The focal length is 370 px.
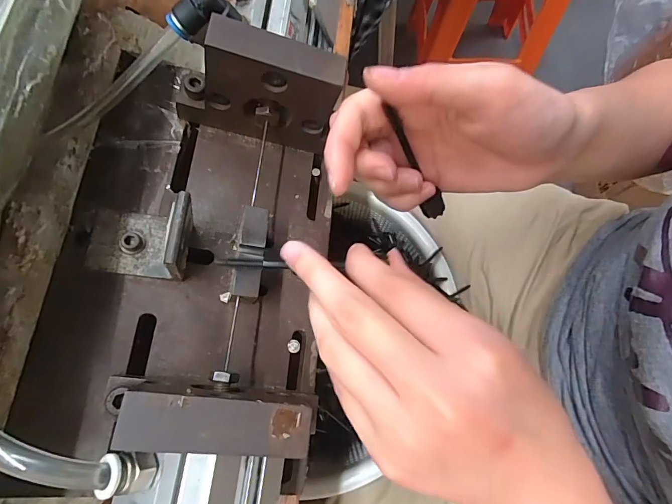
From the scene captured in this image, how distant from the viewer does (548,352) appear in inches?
13.13

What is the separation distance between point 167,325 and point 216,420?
85 mm

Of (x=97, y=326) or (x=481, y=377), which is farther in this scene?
(x=97, y=326)

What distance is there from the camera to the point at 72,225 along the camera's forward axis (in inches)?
7.95

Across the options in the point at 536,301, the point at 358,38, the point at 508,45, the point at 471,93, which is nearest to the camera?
the point at 471,93

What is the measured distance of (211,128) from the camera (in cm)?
24.0

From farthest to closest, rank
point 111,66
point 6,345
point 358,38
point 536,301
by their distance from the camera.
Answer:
point 358,38 → point 536,301 → point 111,66 → point 6,345

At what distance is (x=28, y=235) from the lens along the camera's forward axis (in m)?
0.207

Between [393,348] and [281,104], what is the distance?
15.2cm

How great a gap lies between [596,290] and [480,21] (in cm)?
133.3

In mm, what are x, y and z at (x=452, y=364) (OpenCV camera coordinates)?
(39, 37, 123)

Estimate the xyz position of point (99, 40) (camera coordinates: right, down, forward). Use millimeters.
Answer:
(-158, -141, 248)

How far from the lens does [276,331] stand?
0.223 m

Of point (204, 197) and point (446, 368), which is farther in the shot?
point (204, 197)

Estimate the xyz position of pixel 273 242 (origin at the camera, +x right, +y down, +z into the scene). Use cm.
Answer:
(-4.0, -0.6, 23.6)

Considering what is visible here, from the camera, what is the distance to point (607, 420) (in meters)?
0.280

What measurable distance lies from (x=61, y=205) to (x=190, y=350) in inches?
4.53

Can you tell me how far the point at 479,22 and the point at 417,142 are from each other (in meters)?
1.406

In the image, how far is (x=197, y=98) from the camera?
0.221 metres

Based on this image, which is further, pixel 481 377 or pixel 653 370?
pixel 653 370

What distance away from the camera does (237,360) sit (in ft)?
0.695

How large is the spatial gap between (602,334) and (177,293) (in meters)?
0.307

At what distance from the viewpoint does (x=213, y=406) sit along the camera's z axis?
14.0cm
